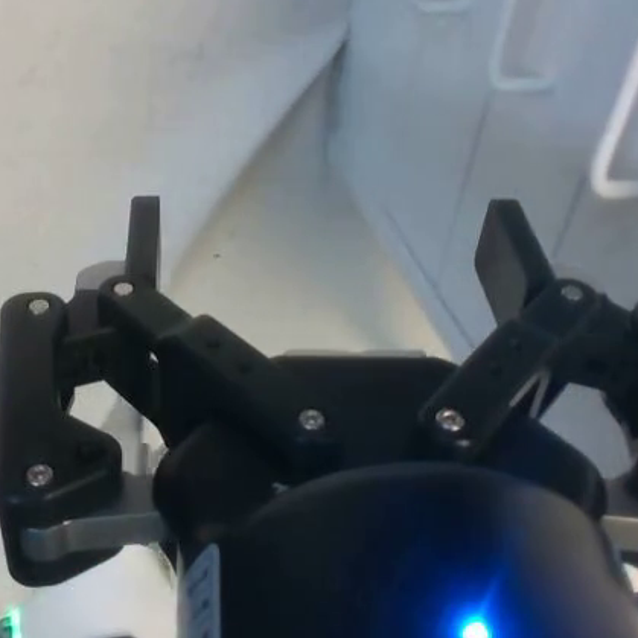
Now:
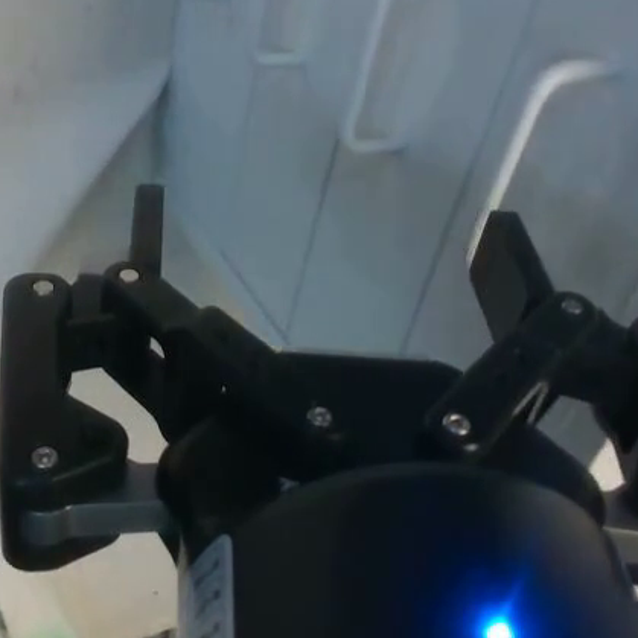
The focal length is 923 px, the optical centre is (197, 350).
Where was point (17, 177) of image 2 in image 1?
[194, 134]
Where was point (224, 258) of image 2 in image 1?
[384, 213]
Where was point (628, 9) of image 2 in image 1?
out of view
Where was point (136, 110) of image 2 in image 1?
[309, 70]
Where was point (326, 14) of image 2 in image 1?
out of view
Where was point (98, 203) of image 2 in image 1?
[270, 162]
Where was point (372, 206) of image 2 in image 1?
[520, 148]
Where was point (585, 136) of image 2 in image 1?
out of view
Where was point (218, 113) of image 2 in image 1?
[386, 69]
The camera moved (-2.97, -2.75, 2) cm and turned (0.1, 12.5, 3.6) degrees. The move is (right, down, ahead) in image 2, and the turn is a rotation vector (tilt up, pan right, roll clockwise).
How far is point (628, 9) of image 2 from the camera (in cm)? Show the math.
Match in image 1: out of view, so can't triangulate
Estimated depth ≈ 24.4 cm
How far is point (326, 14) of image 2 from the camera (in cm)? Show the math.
Match in image 1: out of view, so can't triangulate
Estimated depth ≈ 37.4 cm
